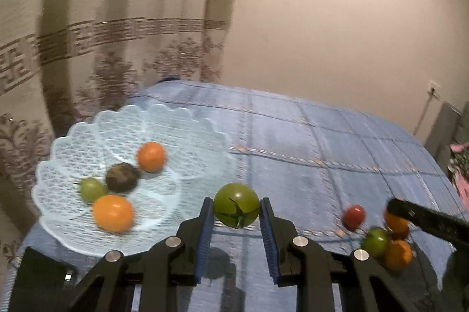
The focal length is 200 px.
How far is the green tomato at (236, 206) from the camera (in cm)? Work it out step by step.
Actual span ≈ 2.8 cm
Edges: (236, 183), (236, 228)
Span in pixels = 228 − 183 = 45 px
Depth = focal length × actual span ÷ span in pixels = 200 × 2.8 ÷ 45 = 12.4 cm
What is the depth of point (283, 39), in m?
0.960
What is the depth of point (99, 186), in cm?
18.0
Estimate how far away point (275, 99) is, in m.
0.492
